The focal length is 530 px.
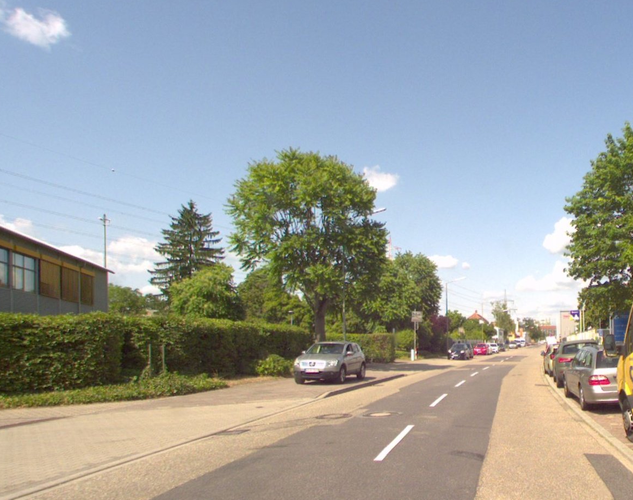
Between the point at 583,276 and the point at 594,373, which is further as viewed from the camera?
the point at 583,276

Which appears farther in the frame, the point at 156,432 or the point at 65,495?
the point at 156,432

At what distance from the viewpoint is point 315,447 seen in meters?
7.96

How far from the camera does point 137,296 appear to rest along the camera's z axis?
7808 cm

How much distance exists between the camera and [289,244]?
28.6 metres

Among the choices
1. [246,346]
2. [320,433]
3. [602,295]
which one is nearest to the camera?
[320,433]

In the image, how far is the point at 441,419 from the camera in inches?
396

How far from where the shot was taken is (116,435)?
10315 millimetres

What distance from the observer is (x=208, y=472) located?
6.92m

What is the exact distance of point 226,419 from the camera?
11.9 m

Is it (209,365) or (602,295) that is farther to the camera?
(602,295)

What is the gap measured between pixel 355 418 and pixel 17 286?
27568 mm

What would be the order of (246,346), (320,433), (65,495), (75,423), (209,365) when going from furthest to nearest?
(246,346) → (209,365) → (75,423) → (320,433) → (65,495)

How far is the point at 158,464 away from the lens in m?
7.74

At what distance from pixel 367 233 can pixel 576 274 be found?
482 inches

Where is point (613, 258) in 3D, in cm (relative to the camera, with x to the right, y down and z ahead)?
(1387, 14, 2258)

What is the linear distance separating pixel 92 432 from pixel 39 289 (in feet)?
86.9

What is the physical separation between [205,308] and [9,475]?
147ft

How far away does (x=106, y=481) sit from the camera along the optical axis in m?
6.78

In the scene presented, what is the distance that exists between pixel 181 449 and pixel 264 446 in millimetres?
1304

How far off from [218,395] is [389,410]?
6.50m

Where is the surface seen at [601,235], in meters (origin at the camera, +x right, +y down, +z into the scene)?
(13.83, -0.99, 23.72)

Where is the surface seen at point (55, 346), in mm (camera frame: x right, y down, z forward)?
(-6641, 2666, 16182)
